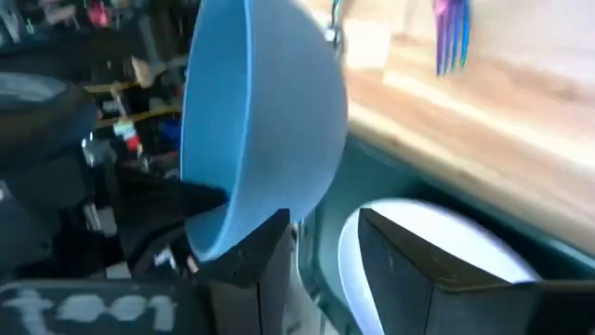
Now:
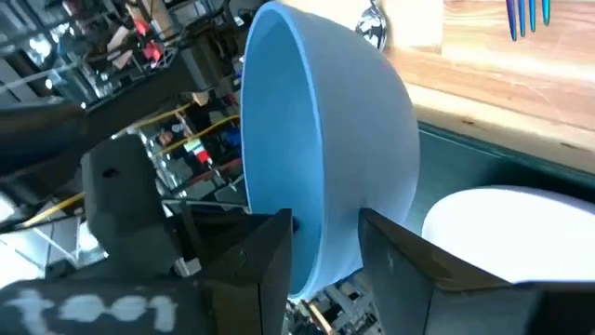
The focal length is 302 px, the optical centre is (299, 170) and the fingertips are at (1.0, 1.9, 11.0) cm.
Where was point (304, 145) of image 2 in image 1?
[237, 124]
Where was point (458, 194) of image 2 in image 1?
[376, 202]
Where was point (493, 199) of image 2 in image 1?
[405, 208]
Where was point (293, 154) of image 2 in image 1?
[228, 132]
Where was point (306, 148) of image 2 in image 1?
[238, 127]
